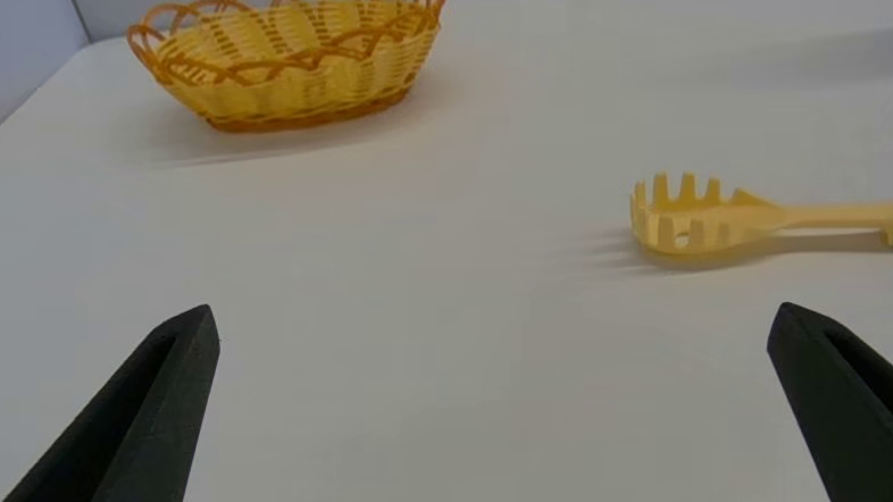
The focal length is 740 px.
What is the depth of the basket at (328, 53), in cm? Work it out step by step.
Actual size: about 15.8 cm
Edges: (156, 79), (438, 26)
Apparent size = sqrt((438 - 156)^2 + (79 - 26)^2) = 287 px
Depth = focal length * actual size / apparent size = 740 * 15.8 / 287 = 40.7 cm
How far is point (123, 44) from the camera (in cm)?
58.5
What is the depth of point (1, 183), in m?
0.42
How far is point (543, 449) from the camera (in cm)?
22.5
